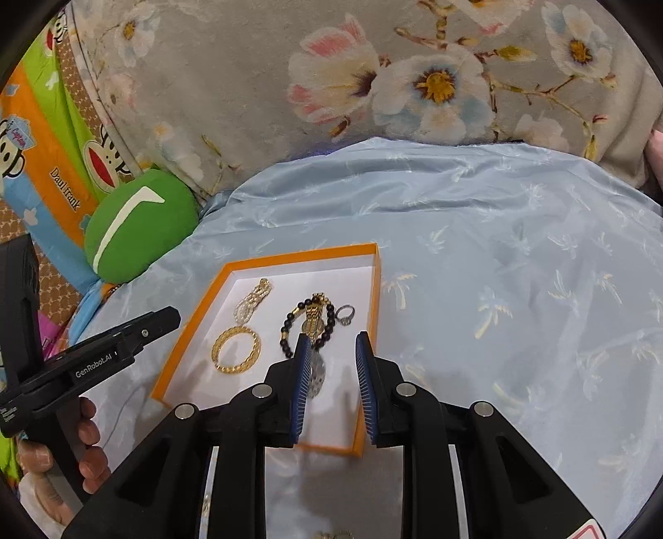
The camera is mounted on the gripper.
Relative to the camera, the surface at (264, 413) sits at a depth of 0.07 m.
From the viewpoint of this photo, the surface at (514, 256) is 0.23 m away.
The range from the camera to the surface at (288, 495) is 0.13 m.
